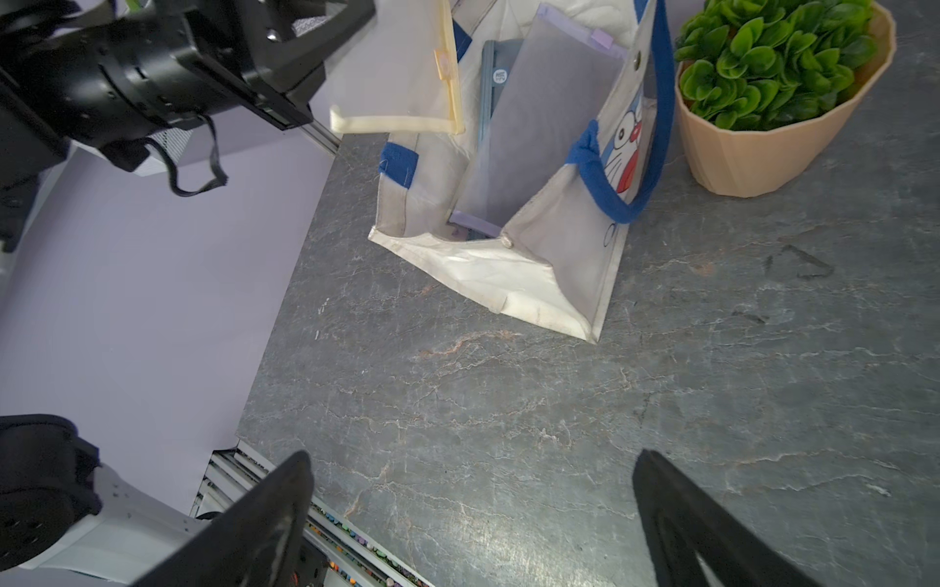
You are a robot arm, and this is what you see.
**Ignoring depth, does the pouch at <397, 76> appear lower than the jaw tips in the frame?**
No.

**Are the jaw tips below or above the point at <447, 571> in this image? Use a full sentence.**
In the image, the jaw tips are above the point at <447, 571>.

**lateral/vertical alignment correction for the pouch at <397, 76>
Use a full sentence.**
In the wrist camera view, aligning the jaws with the pouch at <397, 76> takes a move of 51 millimeters to the left and 106 millimeters up.

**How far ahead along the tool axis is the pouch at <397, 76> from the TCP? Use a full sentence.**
Looking down the gripper's axis, the fingertips are behind the pouch at <397, 76> by 186 millimeters.

